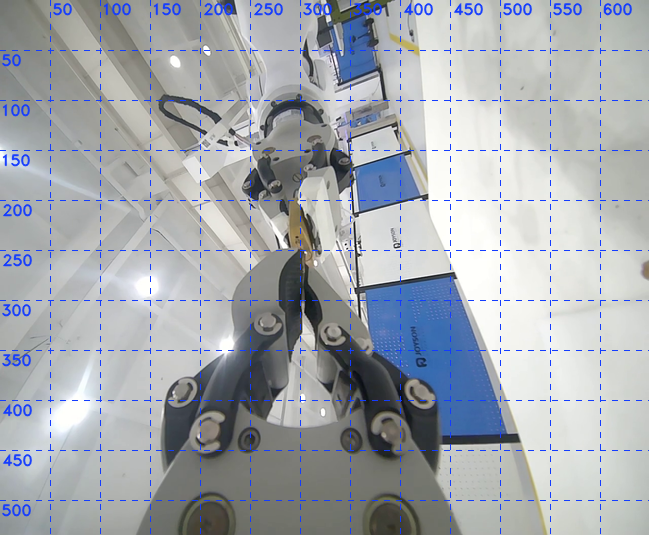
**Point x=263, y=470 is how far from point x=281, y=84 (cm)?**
30 cm

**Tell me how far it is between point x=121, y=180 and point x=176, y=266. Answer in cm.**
148 cm

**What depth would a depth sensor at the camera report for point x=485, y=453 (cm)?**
156 cm

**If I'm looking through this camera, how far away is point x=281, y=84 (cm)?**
24 cm

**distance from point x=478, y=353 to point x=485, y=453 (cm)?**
74 cm

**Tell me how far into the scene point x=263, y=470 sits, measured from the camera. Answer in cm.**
5 cm

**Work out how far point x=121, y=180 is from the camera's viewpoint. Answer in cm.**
348 cm

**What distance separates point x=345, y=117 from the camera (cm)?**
599 cm

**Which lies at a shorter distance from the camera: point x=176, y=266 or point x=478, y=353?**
point x=478, y=353

